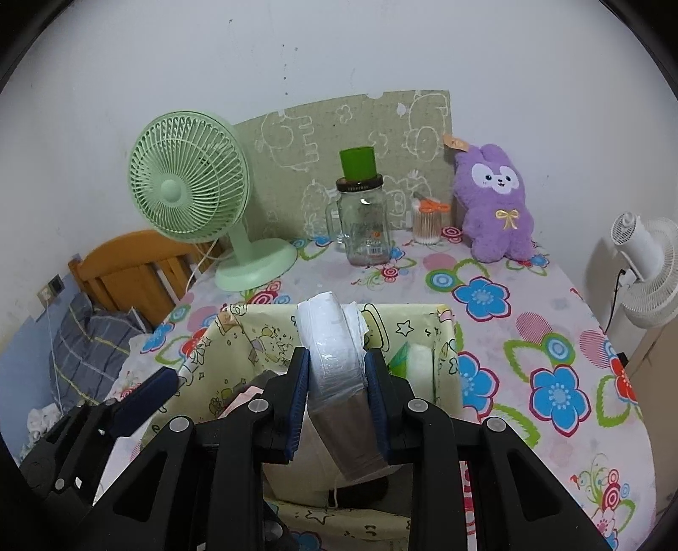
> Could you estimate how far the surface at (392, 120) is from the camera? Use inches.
15.6 inches
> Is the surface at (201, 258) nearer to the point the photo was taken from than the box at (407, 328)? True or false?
false
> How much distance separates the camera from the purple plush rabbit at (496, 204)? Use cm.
34.1 centimetres
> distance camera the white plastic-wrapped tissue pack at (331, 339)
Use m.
0.121 metres
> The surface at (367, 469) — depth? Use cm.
10.0 centimetres
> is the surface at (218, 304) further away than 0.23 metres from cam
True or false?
true
